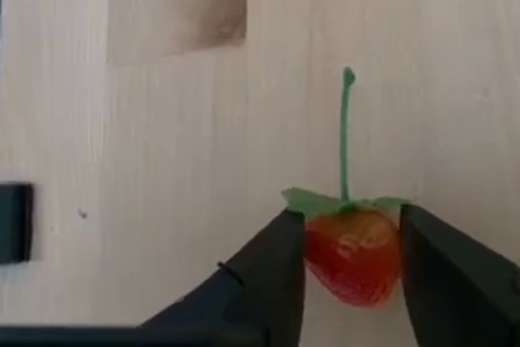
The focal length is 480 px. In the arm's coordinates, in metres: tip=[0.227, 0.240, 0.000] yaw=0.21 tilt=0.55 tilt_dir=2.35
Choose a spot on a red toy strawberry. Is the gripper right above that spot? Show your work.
Red toy strawberry: pixel (351, 263)
Spot straight below the gripper: (350, 224)
Error right in the picture ≈ 0.000 m
Error up in the picture ≈ -0.008 m
Picture right, in the arm's axes = (cos(yaw), sin(yaw)) = (cos(0.21), sin(0.21)) = (0.978, 0.208)
Picture up, in the arm's axes = (-sin(yaw), cos(yaw)) = (-0.208, 0.978)
Move = error right * picture right + error up * picture up = 0.000 * (0.978, 0.208) + (-0.008) * (-0.208, 0.978) = (0.002, -0.008) m
New position = tip + move = (0.227, 0.240) + (0.002, -0.008) = (0.229, 0.232) m
Length of the move = sqrt(0.002^2 + (-0.008)^2) = 0.008 m
Lined up (within 0.02 m)? 0.008 < 0.02, so yes
